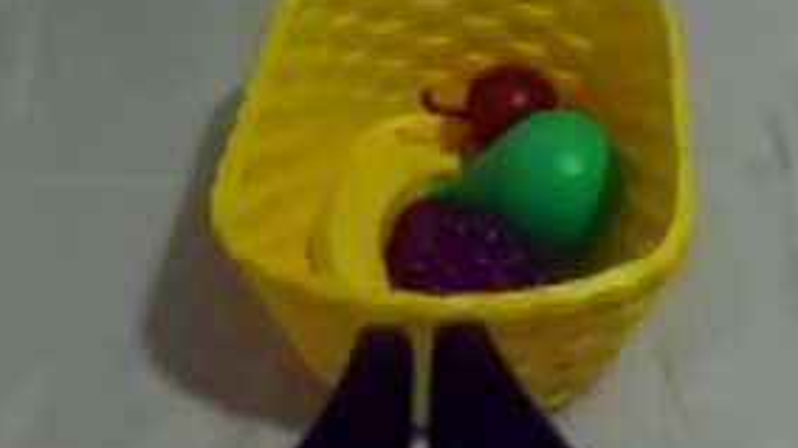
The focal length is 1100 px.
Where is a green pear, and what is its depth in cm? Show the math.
Position in the image: (548, 178)
Opposite edges: (492, 144), (614, 210)
Span in the image = sqrt((614 - 492)^2 + (210 - 144)^2) = 139 px
True span ≈ 6.4 cm
Distance = focal length * true span / span in the image = 1100 * 6.4 / 139 = 50.6 cm
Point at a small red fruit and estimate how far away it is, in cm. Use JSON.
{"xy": [511, 97], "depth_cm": 56.1}
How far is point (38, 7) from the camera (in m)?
0.714
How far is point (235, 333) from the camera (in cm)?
50.3
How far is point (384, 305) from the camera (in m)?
0.377
